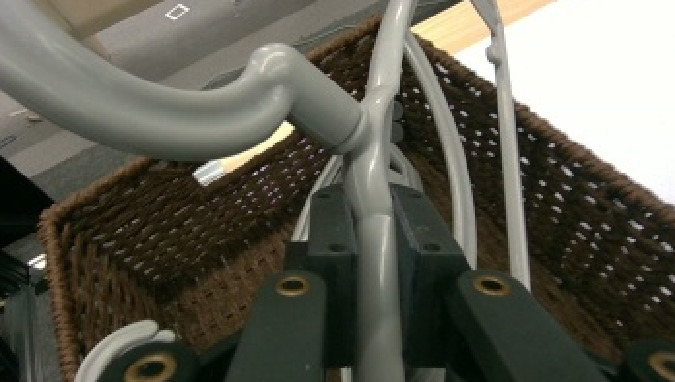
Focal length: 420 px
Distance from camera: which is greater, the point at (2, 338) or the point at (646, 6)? The point at (2, 338).
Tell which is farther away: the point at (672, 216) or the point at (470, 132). The point at (470, 132).
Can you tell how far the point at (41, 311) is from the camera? Approx. 1.132 m.
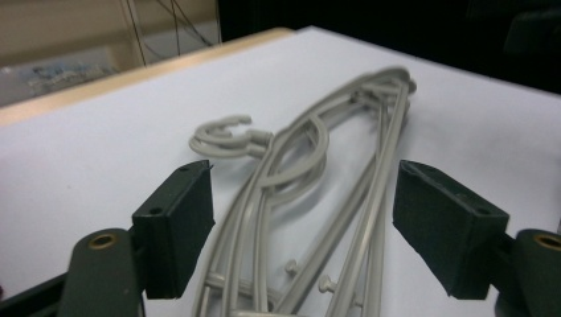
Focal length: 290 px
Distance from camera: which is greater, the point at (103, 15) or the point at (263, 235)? The point at (103, 15).
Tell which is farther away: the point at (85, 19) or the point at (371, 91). The point at (85, 19).
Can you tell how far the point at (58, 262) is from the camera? Approx. 0.210 m.
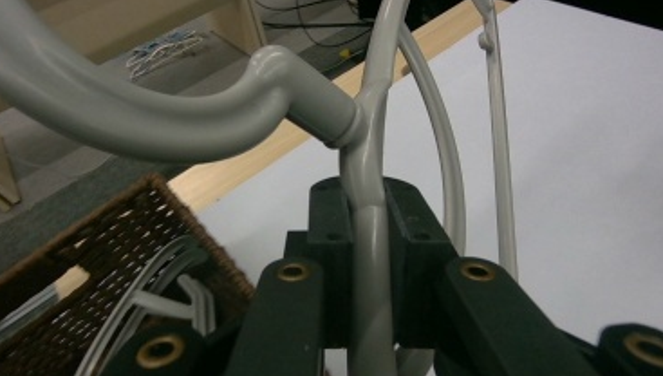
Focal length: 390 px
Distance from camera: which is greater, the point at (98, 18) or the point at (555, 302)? The point at (98, 18).
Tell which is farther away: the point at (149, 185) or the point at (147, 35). The point at (147, 35).
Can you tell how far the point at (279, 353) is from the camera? Approx. 0.051 m.
